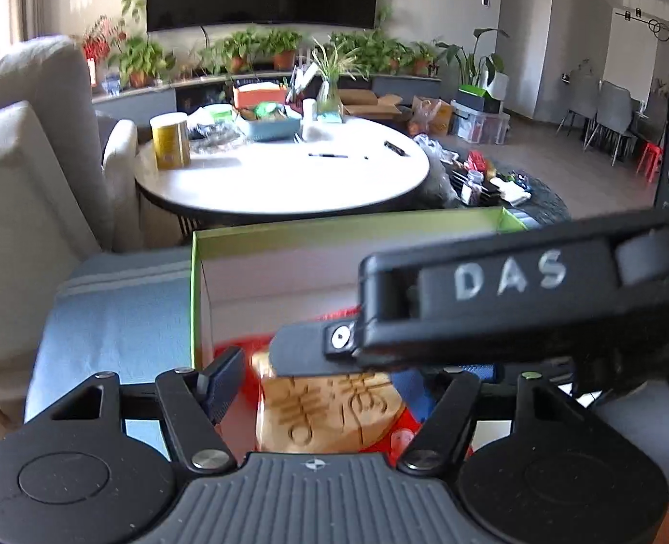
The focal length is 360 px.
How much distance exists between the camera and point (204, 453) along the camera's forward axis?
0.198 feet

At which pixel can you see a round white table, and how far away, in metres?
[286,178], 0.716 metres

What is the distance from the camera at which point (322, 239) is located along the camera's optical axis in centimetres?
27.1

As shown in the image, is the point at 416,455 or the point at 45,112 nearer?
the point at 416,455

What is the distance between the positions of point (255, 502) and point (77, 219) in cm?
45.1

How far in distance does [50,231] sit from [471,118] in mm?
2701

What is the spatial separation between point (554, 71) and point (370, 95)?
2782 mm

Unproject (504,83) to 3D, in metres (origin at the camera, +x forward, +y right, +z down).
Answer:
(2.579, 1.492, -1.613)

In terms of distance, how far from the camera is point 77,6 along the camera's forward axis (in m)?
1.29

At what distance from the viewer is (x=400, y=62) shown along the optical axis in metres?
2.29

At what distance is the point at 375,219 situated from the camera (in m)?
0.27

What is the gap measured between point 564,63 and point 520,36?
2.487ft

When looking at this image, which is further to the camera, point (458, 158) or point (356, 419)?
point (458, 158)

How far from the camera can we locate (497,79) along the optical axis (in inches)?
98.13

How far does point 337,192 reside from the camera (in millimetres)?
677

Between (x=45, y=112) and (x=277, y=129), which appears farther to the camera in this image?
(x=277, y=129)

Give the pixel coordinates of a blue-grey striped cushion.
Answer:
[113, 304]

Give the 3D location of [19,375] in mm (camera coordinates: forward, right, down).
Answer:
(497, -629, 210)

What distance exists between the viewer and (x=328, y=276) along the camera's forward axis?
0.961 feet
